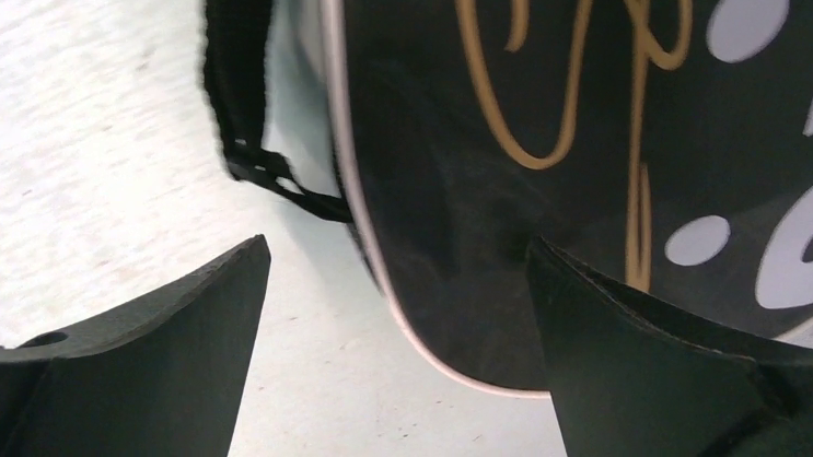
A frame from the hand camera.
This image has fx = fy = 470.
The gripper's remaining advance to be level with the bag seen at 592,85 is 0.026m.
